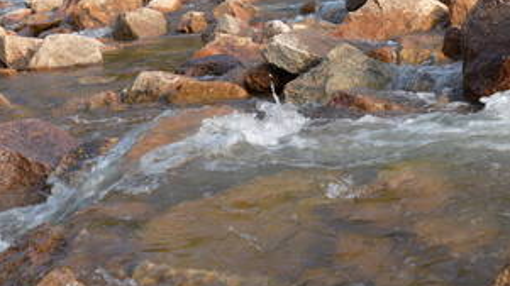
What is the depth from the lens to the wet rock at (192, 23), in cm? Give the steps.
Edge pixels: (177, 24), (208, 24)
Real span parallel to the image plane: about 27.7 cm
Span in the image = 208 - 177 = 31 px
Focal length: about 880 px
Depth = focal length * real span / span in the image = 880 * 27.7 / 31 = 786.3 cm
